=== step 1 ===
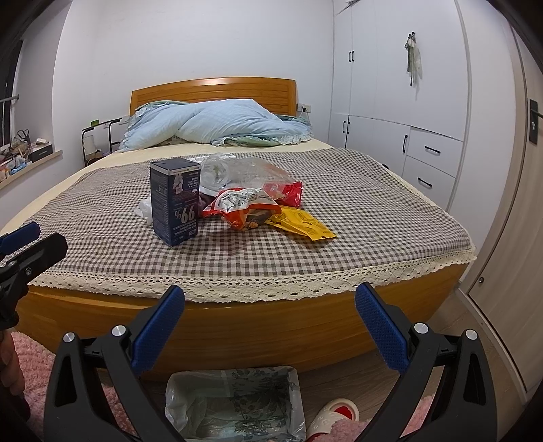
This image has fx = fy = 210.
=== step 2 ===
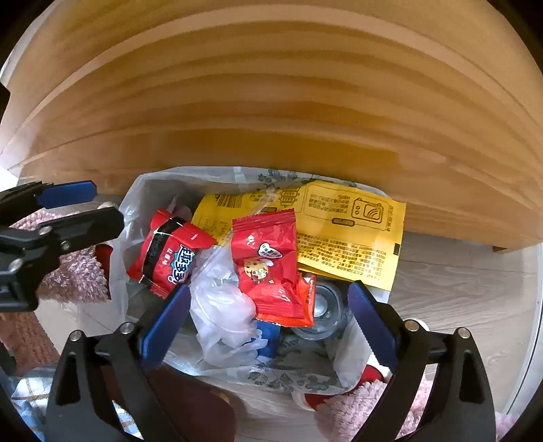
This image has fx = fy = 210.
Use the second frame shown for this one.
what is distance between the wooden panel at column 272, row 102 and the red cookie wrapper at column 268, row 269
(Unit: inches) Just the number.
4.8
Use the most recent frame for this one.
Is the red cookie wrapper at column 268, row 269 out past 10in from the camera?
No.
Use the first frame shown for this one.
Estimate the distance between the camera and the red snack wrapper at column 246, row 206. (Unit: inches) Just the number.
13.3
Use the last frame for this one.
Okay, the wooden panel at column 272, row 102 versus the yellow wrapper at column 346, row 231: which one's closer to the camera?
wooden panel
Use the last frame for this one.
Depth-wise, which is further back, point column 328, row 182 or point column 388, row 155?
point column 328, row 182
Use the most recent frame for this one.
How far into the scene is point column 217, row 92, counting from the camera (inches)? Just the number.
4.1
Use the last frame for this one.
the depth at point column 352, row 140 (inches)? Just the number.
5.0
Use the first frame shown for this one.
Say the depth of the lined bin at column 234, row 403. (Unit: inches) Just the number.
15.9
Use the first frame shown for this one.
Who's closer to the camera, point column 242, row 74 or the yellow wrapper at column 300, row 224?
yellow wrapper at column 300, row 224
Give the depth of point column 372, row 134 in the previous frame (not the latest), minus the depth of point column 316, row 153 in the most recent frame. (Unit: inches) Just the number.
50.3
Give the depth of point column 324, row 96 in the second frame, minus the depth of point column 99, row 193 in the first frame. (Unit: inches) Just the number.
-16.8
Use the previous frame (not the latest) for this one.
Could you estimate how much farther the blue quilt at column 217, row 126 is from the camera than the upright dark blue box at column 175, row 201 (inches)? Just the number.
36.0
